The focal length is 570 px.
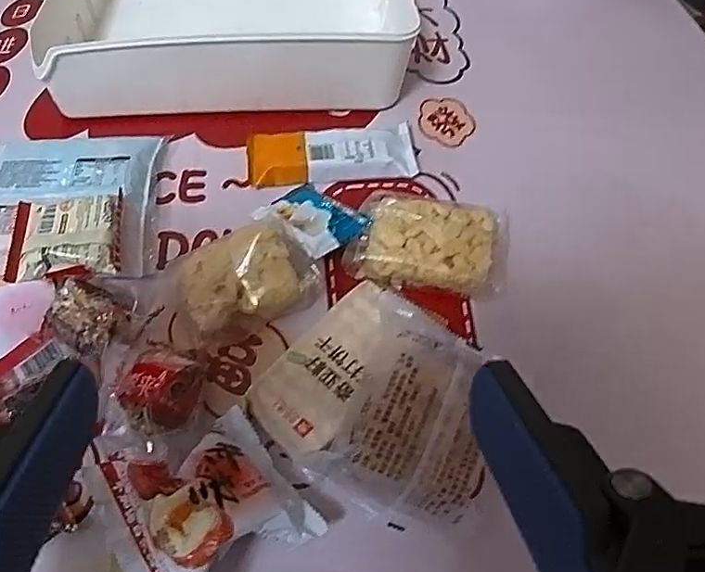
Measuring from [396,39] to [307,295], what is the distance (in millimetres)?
194

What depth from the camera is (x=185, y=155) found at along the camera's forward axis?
42.2cm

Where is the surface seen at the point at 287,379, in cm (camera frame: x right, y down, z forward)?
(-3.8, 5.6, 33.1)

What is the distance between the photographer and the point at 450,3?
54.9 cm

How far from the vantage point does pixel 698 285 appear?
40.4cm

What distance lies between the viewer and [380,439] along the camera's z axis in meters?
0.290

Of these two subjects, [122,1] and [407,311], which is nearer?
[407,311]

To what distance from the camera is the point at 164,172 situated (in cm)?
41.3

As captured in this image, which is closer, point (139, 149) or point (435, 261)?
point (435, 261)

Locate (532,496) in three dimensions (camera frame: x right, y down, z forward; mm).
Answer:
(33, 38, 93)

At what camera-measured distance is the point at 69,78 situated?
38.0 cm

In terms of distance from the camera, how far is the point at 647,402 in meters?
0.355

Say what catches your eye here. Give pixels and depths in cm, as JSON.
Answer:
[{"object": "red-and-white packet", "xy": [189, 513], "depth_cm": 24.0}, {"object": "white cracker pack", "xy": [375, 392], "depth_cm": 30.8}]

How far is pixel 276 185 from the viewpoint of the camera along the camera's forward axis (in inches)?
16.27

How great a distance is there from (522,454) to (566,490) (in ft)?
0.053

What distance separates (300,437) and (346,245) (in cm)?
12.6

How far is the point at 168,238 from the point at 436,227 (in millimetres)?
186

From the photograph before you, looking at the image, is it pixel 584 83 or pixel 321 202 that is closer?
pixel 321 202
